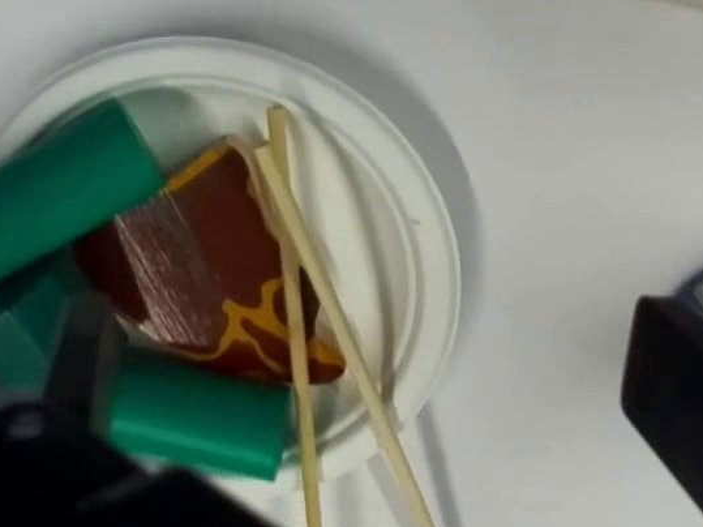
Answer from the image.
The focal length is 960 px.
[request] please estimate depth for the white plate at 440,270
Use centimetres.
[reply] Approximately 29.5 cm.
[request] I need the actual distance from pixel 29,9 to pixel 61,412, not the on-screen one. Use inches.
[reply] About 7.5 in apart.
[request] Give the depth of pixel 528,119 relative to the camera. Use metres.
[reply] Somewhere near 0.285 m.
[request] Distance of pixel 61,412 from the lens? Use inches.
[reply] That's 4.6 in.
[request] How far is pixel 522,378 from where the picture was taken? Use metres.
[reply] Around 0.317 m.
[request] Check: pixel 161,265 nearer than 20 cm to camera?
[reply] nope
